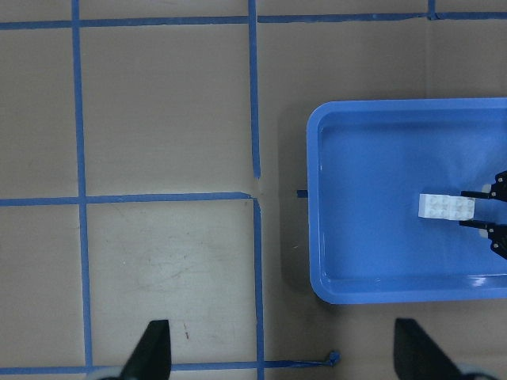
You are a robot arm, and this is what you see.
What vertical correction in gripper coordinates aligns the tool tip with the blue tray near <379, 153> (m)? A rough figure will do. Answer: Move 0.07 metres up.
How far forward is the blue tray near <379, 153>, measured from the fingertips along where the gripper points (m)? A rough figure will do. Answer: 0.36 metres from the fingertips.
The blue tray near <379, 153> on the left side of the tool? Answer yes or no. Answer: no
